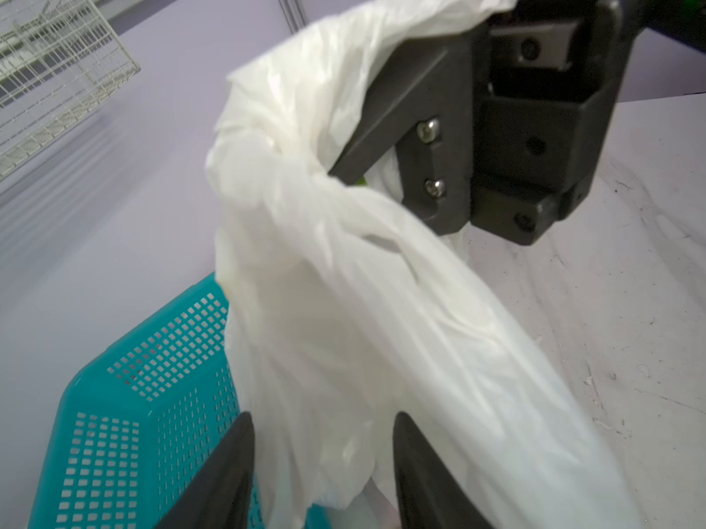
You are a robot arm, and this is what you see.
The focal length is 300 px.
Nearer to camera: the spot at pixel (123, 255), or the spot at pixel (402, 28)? The spot at pixel (402, 28)
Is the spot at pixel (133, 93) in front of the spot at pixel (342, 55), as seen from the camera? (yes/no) No
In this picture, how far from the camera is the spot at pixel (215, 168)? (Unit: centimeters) 5.9 cm
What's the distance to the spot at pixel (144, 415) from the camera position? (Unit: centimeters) 39.9 cm
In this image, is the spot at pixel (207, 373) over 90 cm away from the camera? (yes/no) No
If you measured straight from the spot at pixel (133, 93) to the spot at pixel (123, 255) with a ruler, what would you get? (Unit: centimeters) 23.8 cm
